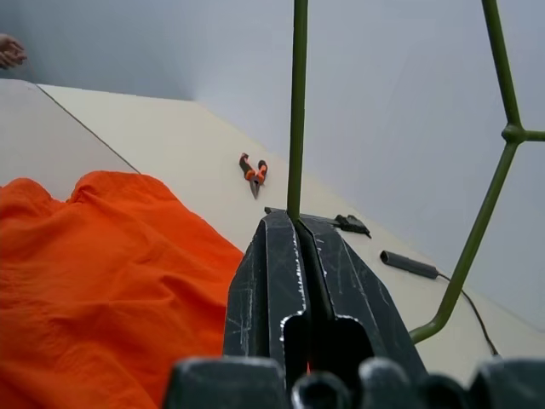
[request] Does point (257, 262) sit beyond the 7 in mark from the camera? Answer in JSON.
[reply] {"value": false}
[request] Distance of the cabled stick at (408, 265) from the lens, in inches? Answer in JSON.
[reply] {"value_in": 21.8}
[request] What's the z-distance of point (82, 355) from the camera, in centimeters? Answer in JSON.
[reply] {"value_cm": 19.3}
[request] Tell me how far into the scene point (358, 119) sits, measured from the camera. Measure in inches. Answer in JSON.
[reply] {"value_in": 25.9}
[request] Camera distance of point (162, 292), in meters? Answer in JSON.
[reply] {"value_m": 0.252}
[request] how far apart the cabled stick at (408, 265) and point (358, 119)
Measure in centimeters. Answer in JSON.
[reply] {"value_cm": 29.0}
